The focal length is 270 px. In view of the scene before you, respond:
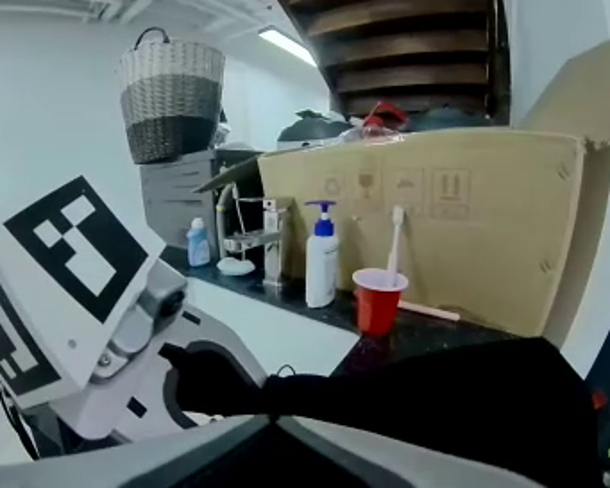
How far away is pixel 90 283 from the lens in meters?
0.09

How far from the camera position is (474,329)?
37.4 cm

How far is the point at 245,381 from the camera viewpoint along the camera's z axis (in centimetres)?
16.2

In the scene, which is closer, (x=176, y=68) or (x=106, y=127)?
(x=176, y=68)

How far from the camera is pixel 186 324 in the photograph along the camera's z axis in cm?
15.5

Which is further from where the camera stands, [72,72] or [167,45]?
[72,72]

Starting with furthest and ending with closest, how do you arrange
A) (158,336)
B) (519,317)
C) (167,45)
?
(167,45)
(519,317)
(158,336)

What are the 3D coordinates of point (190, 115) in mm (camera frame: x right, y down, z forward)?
(-383, -456, 863)

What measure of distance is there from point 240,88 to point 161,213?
231.9 centimetres

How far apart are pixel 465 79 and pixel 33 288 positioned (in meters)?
2.27

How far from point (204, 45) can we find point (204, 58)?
0.05 meters

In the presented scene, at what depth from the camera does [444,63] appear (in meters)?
1.66

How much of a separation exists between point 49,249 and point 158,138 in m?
0.96

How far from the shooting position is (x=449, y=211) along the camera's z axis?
0.36 metres

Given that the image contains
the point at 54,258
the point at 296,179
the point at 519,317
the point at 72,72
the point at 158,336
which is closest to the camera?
the point at 54,258

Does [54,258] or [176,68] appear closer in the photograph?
[54,258]

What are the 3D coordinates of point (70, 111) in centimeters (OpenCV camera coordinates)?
(-175.9, -110.1, 159.3)

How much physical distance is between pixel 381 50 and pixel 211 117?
142.2 cm

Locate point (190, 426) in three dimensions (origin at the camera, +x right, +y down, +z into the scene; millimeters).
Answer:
(-57, 91, 110)

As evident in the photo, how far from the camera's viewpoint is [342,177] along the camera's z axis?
17.17 inches

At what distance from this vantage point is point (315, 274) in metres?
0.43

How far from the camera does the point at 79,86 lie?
1602 mm

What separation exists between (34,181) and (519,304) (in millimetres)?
2638
